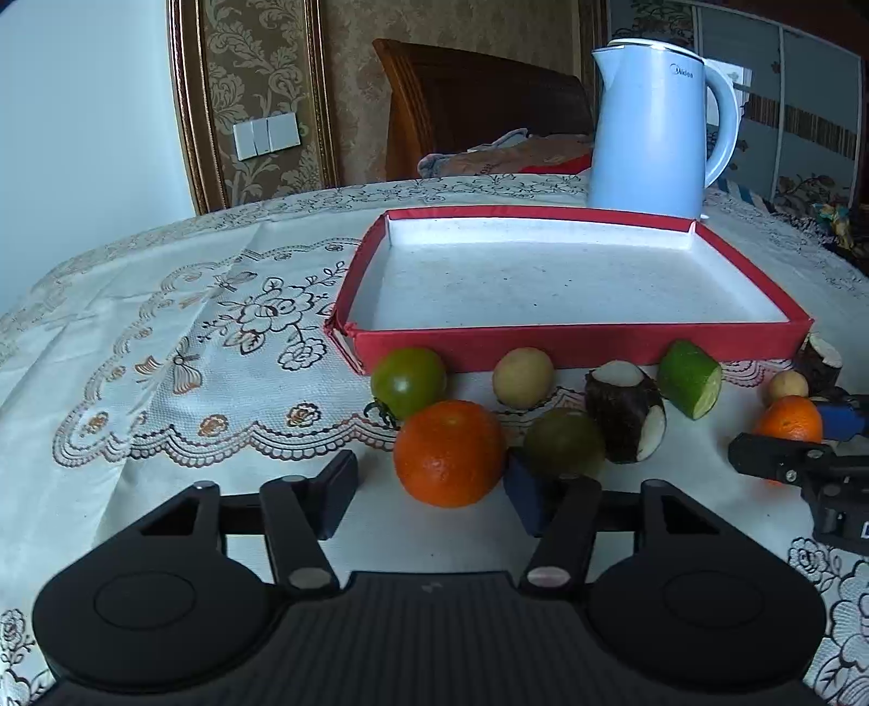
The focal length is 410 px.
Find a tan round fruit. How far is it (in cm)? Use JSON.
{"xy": [524, 378], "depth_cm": 17.9}
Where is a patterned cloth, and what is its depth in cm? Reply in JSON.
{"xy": [163, 353], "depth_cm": 24.6}
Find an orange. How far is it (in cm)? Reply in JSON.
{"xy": [449, 454], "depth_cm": 13.6}
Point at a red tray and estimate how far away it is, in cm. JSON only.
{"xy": [571, 345], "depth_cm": 19.7}
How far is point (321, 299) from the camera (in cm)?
28.8
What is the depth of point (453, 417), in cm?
14.5
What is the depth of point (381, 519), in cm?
14.8
